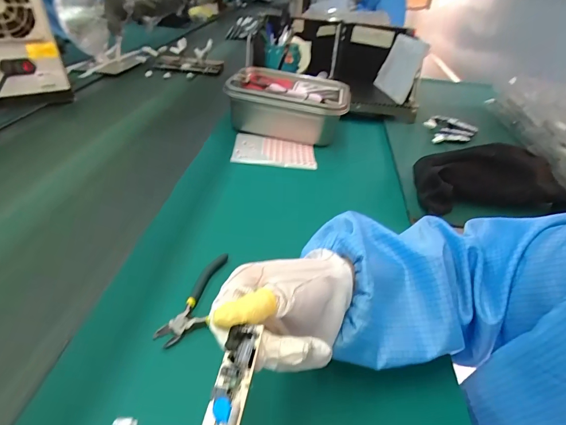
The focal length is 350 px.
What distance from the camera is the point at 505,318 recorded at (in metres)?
0.325

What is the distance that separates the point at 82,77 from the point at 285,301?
1013 millimetres

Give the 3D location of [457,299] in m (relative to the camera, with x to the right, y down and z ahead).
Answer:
(0.175, 0.087, 0.346)

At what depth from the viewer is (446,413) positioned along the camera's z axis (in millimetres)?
324

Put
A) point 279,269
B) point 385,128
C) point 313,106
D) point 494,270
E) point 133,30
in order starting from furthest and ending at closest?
1. point 133,30
2. point 385,128
3. point 313,106
4. point 494,270
5. point 279,269

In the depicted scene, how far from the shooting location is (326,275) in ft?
0.850

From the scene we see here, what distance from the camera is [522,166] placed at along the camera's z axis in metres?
0.534

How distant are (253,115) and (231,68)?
1.605 ft

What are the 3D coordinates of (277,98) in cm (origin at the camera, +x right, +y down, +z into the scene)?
(-1.0, -21.2, 64.4)

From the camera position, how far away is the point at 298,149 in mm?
681

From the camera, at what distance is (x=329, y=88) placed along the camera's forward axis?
736 mm

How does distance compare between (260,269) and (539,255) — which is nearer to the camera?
(260,269)

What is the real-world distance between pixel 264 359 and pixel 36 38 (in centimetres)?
84.8

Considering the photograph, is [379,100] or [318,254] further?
[379,100]

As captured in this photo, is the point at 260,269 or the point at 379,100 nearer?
the point at 260,269

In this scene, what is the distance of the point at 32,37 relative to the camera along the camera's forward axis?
0.717m

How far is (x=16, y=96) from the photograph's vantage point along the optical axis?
74.0cm

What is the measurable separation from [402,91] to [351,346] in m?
0.798

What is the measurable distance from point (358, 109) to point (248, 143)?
292mm

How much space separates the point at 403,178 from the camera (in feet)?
2.380

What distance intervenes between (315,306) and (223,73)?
0.946m

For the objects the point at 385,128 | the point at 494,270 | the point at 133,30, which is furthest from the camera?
the point at 133,30

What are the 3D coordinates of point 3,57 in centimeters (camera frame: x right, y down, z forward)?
(-56.8, -31.5, 70.3)
